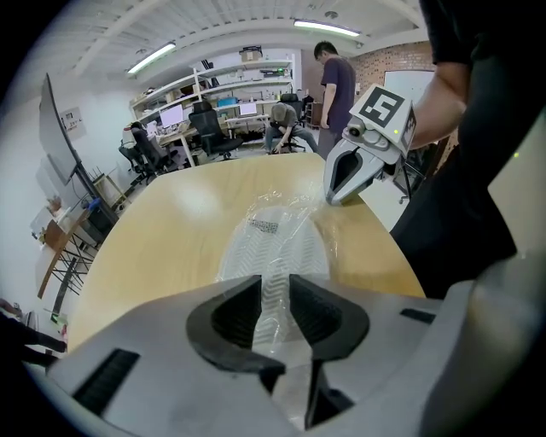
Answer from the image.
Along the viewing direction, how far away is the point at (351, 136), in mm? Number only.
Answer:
167
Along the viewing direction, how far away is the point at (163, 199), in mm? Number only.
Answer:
270
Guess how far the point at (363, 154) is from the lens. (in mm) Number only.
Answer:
164
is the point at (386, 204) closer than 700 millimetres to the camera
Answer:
no
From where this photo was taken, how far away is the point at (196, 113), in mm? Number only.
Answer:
1400
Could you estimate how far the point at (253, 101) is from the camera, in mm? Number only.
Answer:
2086
